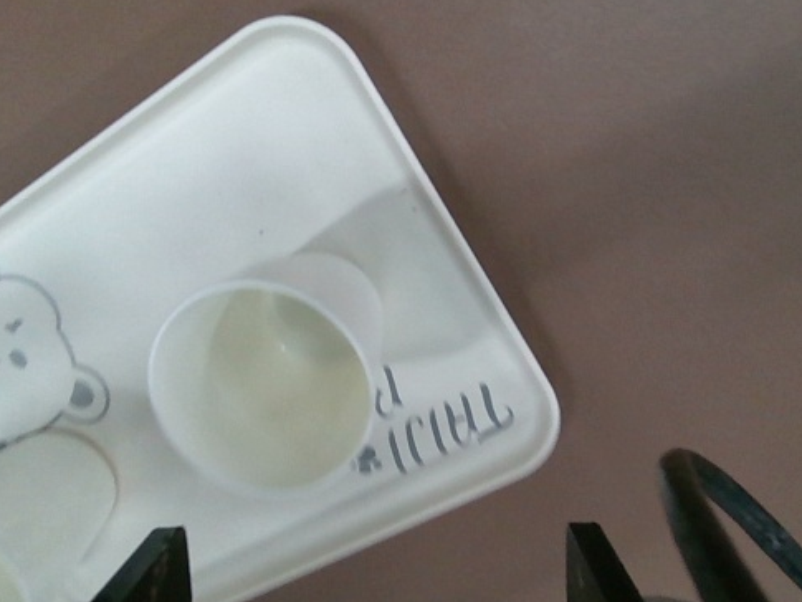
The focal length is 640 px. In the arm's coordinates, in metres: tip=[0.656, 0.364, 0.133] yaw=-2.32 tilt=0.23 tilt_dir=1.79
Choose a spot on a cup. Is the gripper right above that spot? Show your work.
Cup: pixel (267, 356)
Where the gripper would land: (429, 346)
Error right in the picture: about -0.075 m
Error up in the picture: about -0.007 m
Picture right, in the arm's axes = (cos(yaw), sin(yaw)) = (cos(-2.32), sin(-2.32)) = (-0.681, -0.732)
Picture up, in the arm's axes = (-sin(yaw), cos(yaw)) = (0.732, -0.681)
Move = error right * picture right + error up * picture up = -0.075 * (-0.681, -0.732) + (-0.007) * (0.732, -0.681) = (0.046, 0.060) m
New position = tip + move = (0.656, 0.364) + (0.046, 0.060) = (0.702, 0.424) m
Length of the move = sqrt(0.046^2 + 0.060^2) = 0.076 m
Lined up (within 0.02 m)? 0.076 >= 0.02, so no
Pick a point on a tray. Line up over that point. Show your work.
Tray: pixel (270, 152)
Where the gripper would land: (429, 346)
Error right in the picture: about -0.067 m
Error up in the picture: about 0.085 m
Picture right, in the arm's axes = (cos(yaw), sin(yaw)) = (cos(-2.32), sin(-2.32)) = (-0.681, -0.732)
Picture up, in the arm's axes = (-sin(yaw), cos(yaw)) = (0.732, -0.681)
Move = error right * picture right + error up * picture up = -0.067 * (-0.681, -0.732) + 0.085 * (0.732, -0.681) = (0.108, -0.009) m
New position = tip + move = (0.656, 0.364) + (0.108, -0.009) = (0.764, 0.355) m
Length of the move = sqrt(0.108^2 + (-0.009)^2) = 0.108 m
Lined up already (within 0.02 m)? 0.108 >= 0.02, so no
